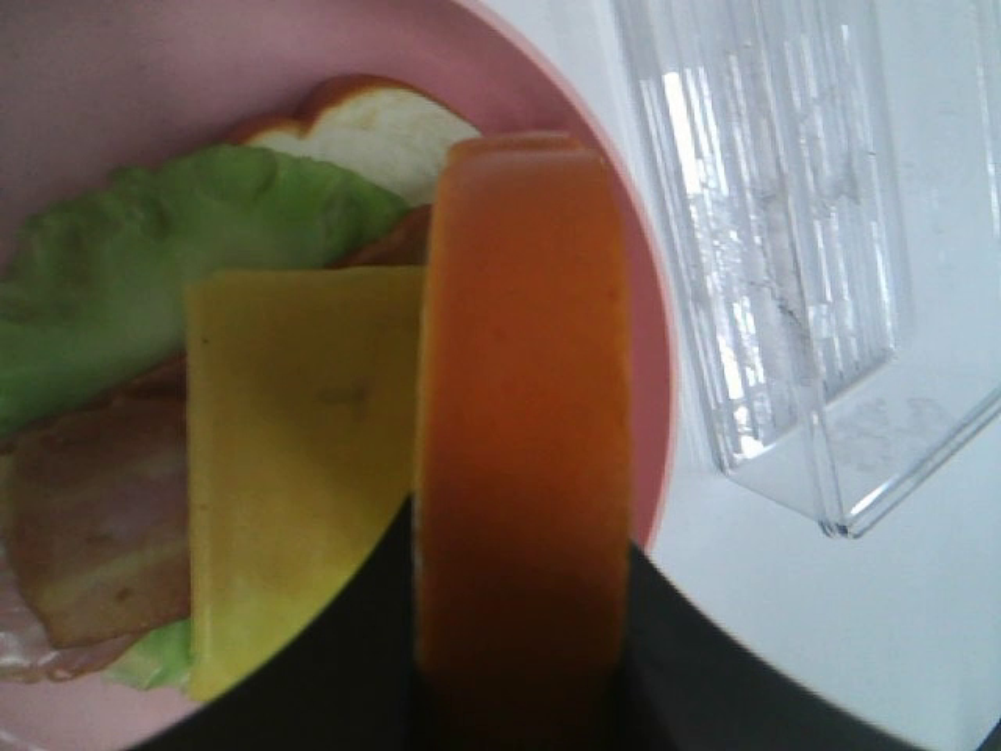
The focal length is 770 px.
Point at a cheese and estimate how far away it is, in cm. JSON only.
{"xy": [301, 355], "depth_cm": 15.3}
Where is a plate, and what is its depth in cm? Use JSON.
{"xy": [110, 82], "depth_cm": 15.5}
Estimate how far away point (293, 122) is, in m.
0.17
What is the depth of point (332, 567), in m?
0.16
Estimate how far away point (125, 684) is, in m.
0.15
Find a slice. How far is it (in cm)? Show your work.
Position in the image: (523, 423)
Endpoints: (418, 441), (629, 441)
Span in the image = 629 - 418 = 211 px
Real span ~ 1.9 cm
Depth = focal length * real span / span in the image = 770 * 1.9 / 211 = 6.9 cm
